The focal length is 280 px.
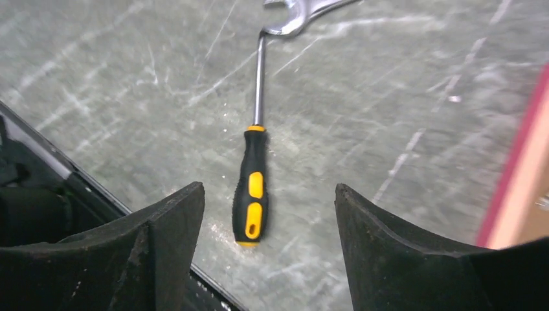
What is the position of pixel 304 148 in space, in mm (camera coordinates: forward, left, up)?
(257, -23, 5)

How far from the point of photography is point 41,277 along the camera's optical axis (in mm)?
50

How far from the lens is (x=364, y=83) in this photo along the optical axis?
0.258m

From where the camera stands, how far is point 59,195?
26.6 centimetres

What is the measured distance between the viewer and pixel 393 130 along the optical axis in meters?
0.248

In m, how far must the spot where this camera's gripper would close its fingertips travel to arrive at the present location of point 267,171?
0.110

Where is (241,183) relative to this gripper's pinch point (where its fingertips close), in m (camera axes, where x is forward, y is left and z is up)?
(0.088, 0.026, -0.005)

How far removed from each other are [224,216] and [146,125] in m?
0.123

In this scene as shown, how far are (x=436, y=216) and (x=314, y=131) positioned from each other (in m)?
0.125

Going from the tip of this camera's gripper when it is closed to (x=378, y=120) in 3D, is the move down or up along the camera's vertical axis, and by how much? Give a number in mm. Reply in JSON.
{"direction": "up", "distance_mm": 49}

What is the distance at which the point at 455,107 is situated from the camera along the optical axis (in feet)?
0.798

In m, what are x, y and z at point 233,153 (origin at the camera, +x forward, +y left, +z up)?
(0.266, 0.044, 0.000)

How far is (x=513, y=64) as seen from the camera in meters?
0.241

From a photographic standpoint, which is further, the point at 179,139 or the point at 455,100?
the point at 179,139

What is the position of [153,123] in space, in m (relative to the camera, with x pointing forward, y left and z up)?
(0.284, 0.128, 0.031)

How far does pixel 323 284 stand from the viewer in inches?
9.37

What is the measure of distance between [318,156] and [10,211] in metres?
0.252

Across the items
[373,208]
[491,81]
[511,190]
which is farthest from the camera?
[491,81]

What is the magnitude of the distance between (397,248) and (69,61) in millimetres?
378

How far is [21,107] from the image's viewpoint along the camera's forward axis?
310mm

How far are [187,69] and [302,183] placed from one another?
16.4cm

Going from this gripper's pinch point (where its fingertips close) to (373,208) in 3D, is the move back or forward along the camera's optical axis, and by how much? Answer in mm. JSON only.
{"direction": "back", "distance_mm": 43}

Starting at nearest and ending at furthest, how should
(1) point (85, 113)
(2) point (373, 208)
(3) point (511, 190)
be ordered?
(2) point (373, 208) → (3) point (511, 190) → (1) point (85, 113)

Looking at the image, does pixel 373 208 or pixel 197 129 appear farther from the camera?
pixel 197 129

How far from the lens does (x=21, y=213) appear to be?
224 mm

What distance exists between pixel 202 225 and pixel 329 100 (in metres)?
0.165

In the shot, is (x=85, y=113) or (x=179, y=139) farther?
(x=85, y=113)
